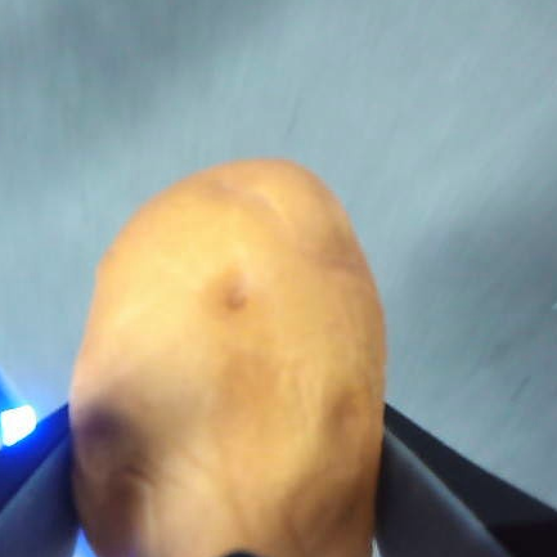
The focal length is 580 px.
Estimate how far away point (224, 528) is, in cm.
8.1
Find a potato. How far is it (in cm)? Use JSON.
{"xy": [230, 383], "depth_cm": 8.6}
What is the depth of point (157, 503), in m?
0.09
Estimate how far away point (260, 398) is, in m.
0.09
